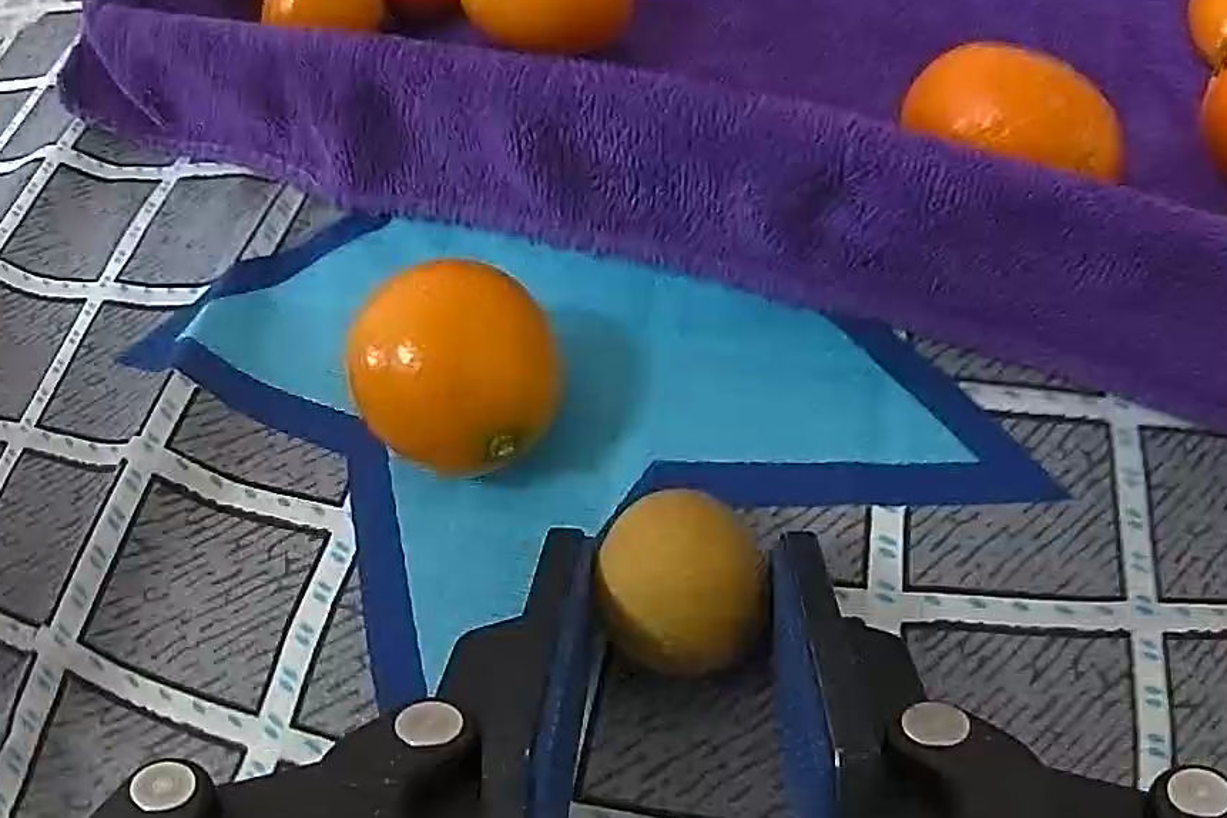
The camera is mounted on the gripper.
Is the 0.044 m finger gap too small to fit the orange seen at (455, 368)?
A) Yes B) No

B)

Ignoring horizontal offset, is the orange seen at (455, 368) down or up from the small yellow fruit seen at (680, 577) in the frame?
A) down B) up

B)

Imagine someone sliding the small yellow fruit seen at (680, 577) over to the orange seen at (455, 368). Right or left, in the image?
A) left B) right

A)

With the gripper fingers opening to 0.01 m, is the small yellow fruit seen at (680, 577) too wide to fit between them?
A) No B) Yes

B)

